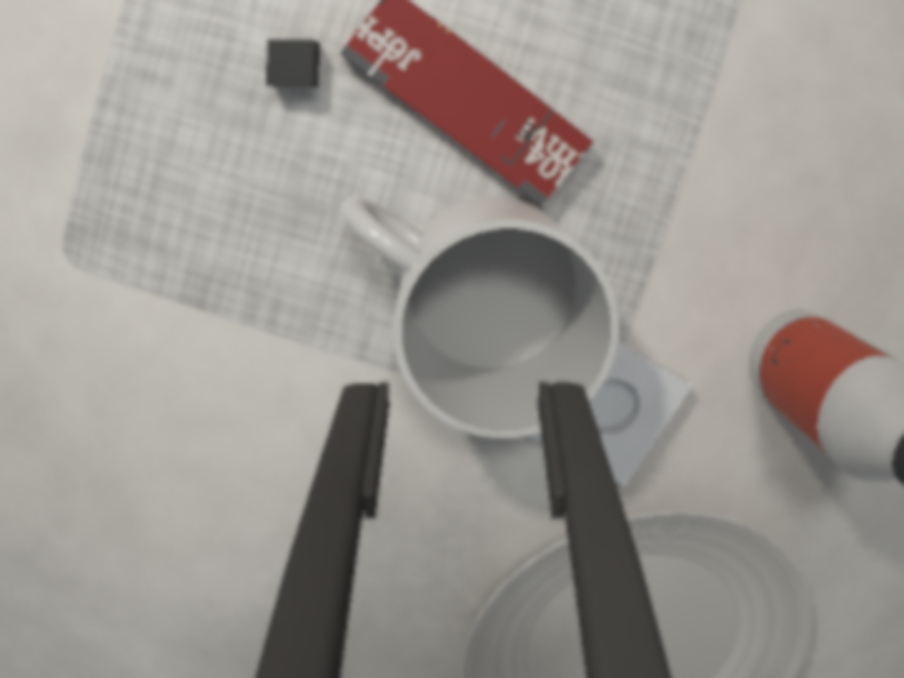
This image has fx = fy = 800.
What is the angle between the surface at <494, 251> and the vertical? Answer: 90°.
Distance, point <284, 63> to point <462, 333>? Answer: 15.3 cm.
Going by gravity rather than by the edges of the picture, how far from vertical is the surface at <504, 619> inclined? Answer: 60°.
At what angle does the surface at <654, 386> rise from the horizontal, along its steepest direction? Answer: 1°.
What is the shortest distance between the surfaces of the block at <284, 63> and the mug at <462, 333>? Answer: 5.5 cm.
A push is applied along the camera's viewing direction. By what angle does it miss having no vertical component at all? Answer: 74°.
